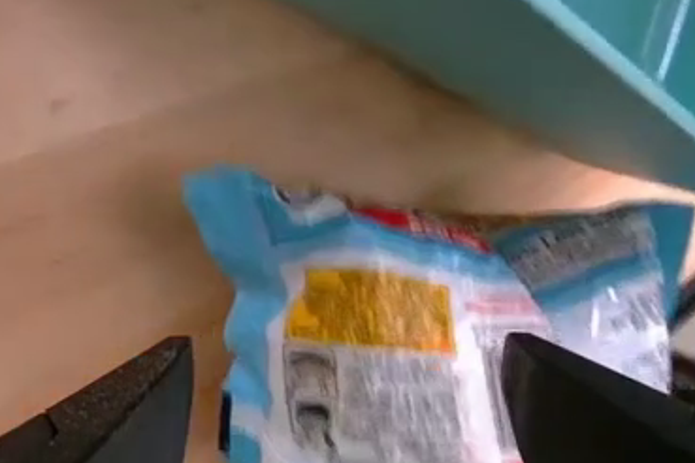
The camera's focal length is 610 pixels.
whats the distance gripper tips -> the crinkly noodle bag at x=443, y=377
(in centimeters)
Answer:
about 2.3cm
